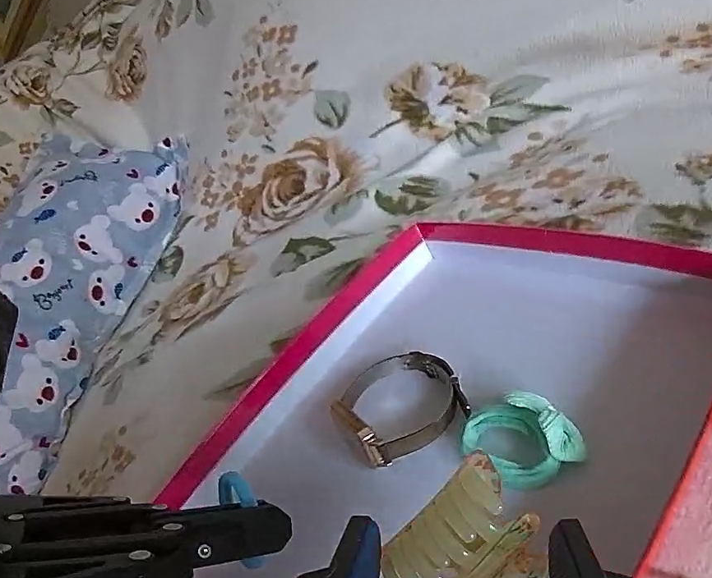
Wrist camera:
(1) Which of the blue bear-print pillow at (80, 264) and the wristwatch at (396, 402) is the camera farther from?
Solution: blue bear-print pillow
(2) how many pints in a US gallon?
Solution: 8 pints
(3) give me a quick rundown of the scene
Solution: An open box with a white inside and pinkish-red rim sits on cream floral fabric, holding a watch, a mint green hair tie with a bow and a ridged yellowish-green item that looks like a hair claw. A blue bear-print pillow lies off to the left. Black gripper parts show along the bottom edge, with a small blue loop by the left one.
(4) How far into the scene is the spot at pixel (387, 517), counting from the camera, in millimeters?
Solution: 196
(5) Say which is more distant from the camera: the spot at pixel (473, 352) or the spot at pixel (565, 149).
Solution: spot at pixel (565, 149)
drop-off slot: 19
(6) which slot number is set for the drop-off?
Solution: The drop-off is set to slot 19.
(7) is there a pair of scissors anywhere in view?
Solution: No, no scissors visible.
